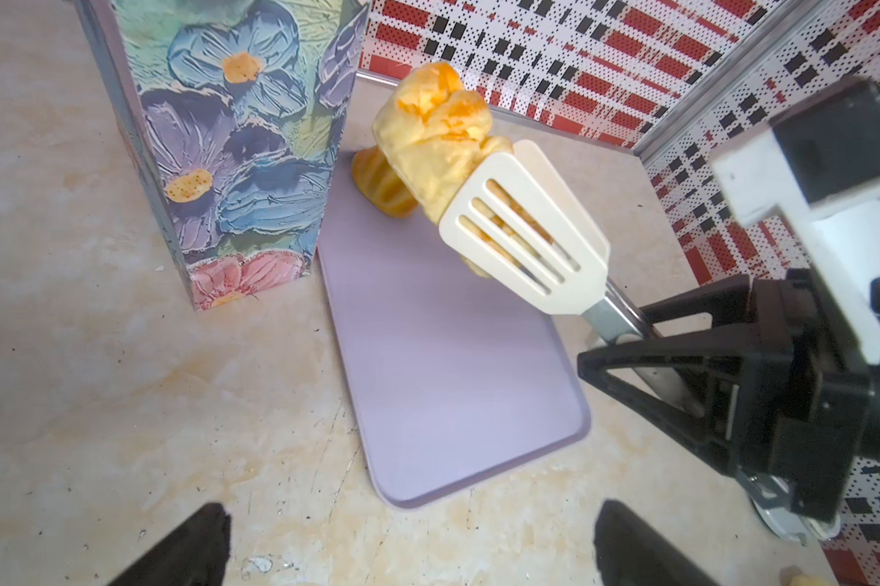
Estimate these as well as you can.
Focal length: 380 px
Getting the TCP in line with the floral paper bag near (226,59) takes 82mm to the left and 106mm up.
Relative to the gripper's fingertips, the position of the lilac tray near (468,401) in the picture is higher.
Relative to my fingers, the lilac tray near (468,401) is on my right.
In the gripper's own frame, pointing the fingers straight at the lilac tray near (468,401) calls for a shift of 63mm to the right and 168mm down.
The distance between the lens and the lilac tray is 393mm.
